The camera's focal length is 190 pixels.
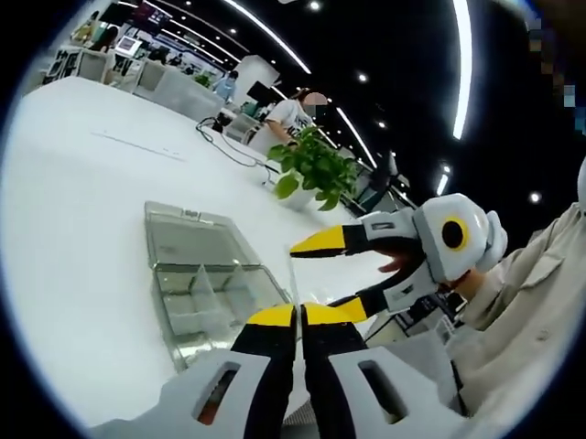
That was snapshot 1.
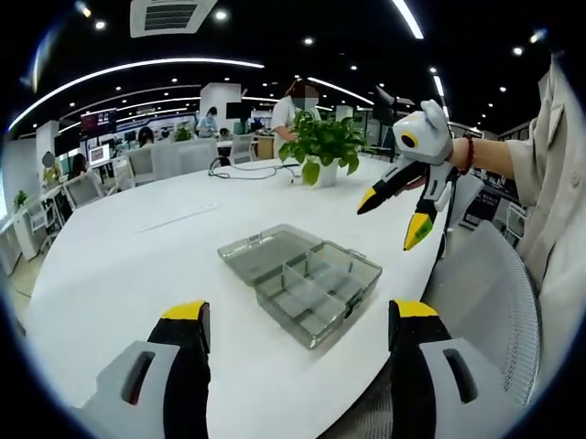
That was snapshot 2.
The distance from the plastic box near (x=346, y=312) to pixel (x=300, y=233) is 8 inches.
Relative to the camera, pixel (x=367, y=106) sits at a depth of 197 inches.
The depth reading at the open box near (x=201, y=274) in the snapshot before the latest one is 7 inches.
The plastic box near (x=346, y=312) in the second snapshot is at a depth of 8 inches.
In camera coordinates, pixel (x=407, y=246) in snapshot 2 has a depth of 8 inches.
